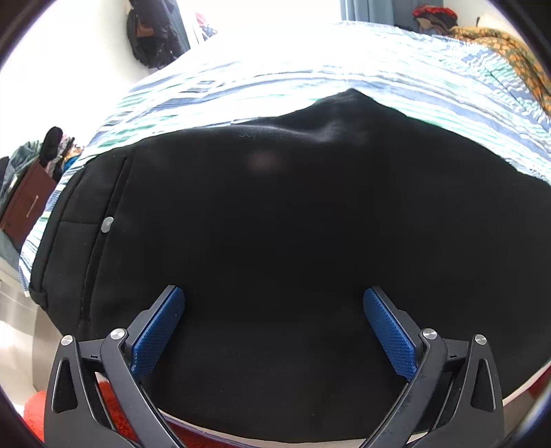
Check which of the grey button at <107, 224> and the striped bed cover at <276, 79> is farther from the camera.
The striped bed cover.
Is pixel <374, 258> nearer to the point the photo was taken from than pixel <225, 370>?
No.
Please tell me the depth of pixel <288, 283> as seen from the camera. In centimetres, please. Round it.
11 cm.
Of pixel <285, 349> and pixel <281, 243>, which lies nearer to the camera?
Pixel <285, 349>.
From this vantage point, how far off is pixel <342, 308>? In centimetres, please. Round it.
10 cm.
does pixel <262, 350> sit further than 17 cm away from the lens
No.
